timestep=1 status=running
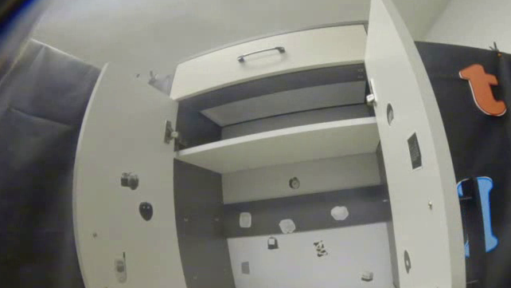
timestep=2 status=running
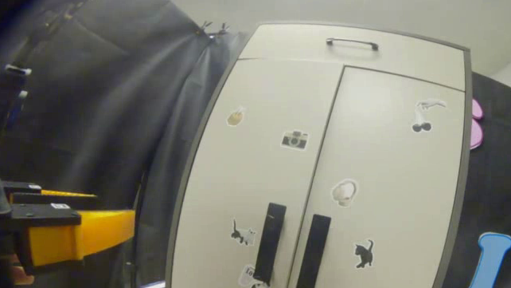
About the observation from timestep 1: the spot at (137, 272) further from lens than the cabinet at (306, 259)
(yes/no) No.
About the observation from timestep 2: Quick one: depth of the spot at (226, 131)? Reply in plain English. Roughly 51.9 cm.
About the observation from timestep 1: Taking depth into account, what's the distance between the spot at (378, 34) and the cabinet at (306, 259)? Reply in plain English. Around 69.4 cm.
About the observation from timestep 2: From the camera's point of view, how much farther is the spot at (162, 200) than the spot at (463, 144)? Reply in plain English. 61.0 cm, approximately.
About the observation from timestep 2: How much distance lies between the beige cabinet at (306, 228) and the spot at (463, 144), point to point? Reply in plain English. Approximately 34.3 cm.
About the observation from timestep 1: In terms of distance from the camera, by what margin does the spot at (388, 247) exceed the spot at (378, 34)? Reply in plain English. I'd say 27.3 cm.
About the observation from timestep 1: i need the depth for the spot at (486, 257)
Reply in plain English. The camera is 52.2 cm from the spot at (486, 257).
